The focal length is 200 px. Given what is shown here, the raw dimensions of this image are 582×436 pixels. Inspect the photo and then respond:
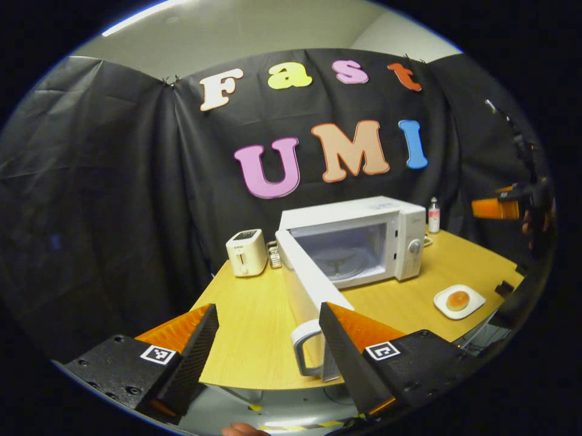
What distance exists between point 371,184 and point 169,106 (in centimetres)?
115.2

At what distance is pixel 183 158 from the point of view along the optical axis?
83.1 cm

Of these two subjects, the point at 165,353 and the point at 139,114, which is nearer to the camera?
the point at 165,353

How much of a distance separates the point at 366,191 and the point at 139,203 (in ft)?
3.189

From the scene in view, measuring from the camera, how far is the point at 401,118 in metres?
0.749

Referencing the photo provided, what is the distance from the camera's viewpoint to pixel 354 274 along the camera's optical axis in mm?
554

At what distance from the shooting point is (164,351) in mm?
55

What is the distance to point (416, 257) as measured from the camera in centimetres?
47.2

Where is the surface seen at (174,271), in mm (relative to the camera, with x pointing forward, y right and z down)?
(706, -504, 268)

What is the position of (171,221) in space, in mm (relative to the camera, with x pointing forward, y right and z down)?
(750, -530, 15)

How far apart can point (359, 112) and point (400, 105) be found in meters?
0.275

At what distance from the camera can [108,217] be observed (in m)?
0.424

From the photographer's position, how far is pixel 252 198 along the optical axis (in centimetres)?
89.3

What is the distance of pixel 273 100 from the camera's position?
2.560 feet

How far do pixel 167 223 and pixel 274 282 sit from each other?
0.542 meters

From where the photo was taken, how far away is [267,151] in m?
0.839

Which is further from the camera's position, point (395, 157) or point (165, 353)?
point (395, 157)

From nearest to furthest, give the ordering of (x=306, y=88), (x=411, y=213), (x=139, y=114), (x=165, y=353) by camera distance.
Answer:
1. (x=165, y=353)
2. (x=411, y=213)
3. (x=139, y=114)
4. (x=306, y=88)

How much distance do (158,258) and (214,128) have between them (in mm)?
741

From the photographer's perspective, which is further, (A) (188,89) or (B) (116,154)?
(A) (188,89)

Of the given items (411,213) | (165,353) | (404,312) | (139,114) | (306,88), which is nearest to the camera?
(165,353)

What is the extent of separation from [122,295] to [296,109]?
111.8cm

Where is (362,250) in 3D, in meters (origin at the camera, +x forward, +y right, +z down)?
(0.634, 0.252, 0.125)
